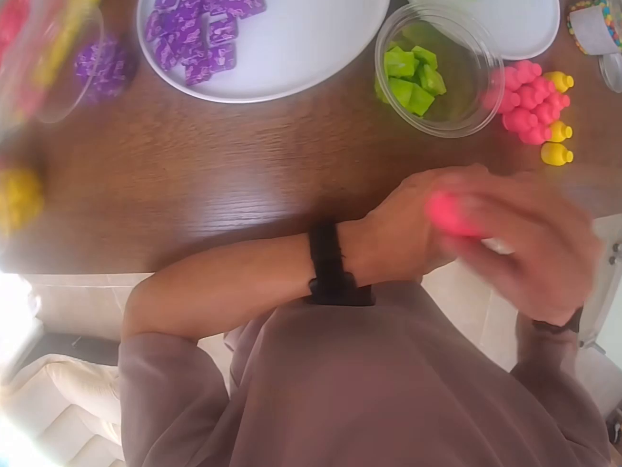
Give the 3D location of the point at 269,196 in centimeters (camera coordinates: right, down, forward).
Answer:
(-3.8, -3.3, 26.0)

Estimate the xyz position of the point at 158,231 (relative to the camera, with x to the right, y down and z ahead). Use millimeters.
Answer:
(-155, 0, 266)

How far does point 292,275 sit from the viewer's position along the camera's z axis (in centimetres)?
22.1

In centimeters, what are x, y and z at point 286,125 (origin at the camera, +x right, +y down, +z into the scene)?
(-2.3, -9.3, 24.1)

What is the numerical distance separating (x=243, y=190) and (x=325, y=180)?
7.5 cm

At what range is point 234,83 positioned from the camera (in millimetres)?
209

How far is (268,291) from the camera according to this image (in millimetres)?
223

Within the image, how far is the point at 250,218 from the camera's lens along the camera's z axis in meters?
0.267

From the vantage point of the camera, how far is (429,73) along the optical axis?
0.648 feet

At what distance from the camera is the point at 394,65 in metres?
0.198

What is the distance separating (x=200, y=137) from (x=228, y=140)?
0.027 metres

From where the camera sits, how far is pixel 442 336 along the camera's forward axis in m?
0.294

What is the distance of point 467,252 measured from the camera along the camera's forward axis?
0.463 feet

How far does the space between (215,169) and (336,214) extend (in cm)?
12.0

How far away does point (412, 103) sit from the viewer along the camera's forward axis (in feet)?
0.706
